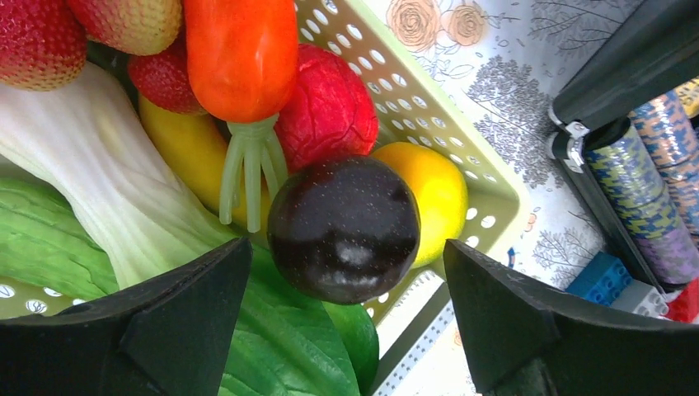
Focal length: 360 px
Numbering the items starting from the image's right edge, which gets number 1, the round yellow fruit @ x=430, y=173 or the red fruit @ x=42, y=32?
the round yellow fruit
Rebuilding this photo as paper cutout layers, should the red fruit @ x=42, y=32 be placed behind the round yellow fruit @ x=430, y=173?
no
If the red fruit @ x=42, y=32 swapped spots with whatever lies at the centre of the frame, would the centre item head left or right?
left
